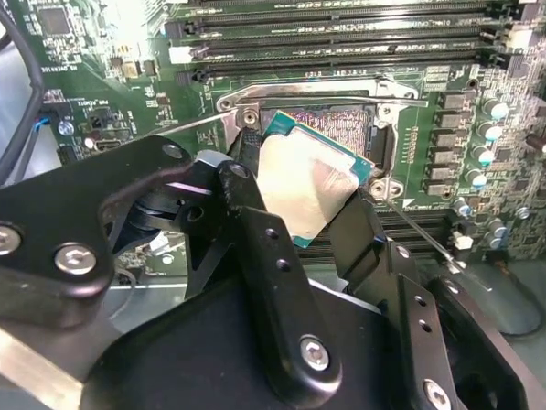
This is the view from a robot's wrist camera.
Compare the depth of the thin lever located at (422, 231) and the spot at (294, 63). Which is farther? The thin lever located at (422, 231) is deeper.
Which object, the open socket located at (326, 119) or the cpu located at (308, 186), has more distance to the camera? Looks like the open socket.
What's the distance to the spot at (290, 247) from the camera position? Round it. About 3 in from the camera.
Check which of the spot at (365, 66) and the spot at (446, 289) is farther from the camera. Probably the spot at (365, 66).
